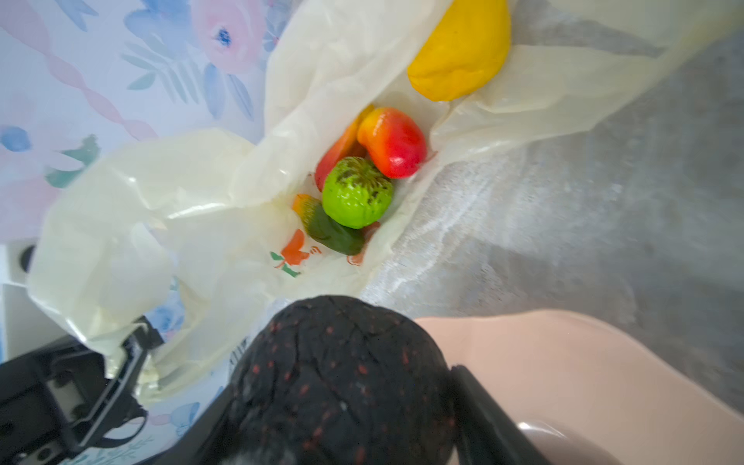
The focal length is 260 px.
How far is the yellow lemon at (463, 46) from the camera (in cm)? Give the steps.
Actual span ≈ 5.3 cm
Opposite edges: (435, 28), (499, 71)
Span in the image = √((499 − 435)² + (71 − 28)²) = 77 px
Distance from the camera = focal length × actual span ÷ span in the image = 260 × 5.3 ÷ 77 = 17.9 cm
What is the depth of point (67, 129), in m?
0.375
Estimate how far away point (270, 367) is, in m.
0.066
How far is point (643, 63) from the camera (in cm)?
15.1
